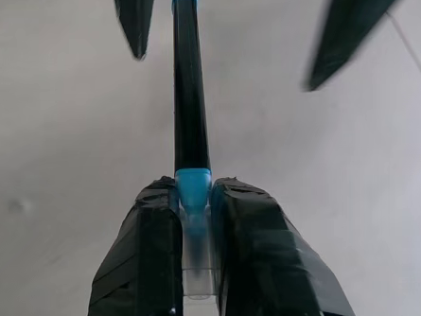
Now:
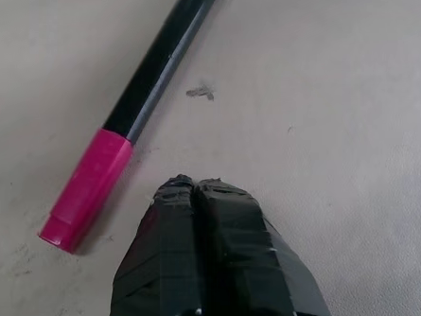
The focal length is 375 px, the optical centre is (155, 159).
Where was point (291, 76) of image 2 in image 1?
[87, 0]
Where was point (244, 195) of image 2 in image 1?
on the gripper
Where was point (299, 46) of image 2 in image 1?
out of view
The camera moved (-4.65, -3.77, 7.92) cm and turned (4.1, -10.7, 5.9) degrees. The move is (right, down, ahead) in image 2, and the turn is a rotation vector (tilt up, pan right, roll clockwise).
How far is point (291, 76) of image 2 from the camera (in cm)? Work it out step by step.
Same point in image 1: (87, 0)
Lens distortion: small
Without the rotation = (87, 0) rotated by (-4.1, 10.7, -5.9) degrees = (145, 37)
Shift in x = 145 - 291 = -146 px
Pixels from centre = 145 - 155 = -10 px
Depth = (focal length * move right - pixels from centre * move ahead) / shift = (375 * (-4.65) - (-10) * 7.92) / (-146) = (-1743.75 - (-79.2)) / (-146) = -1664.55 / (-146) = 11.4 cm
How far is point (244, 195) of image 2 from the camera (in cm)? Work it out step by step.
Same point in image 1: it moves with the camera, so can't triangulate
Depth by eye: about 9.4 cm
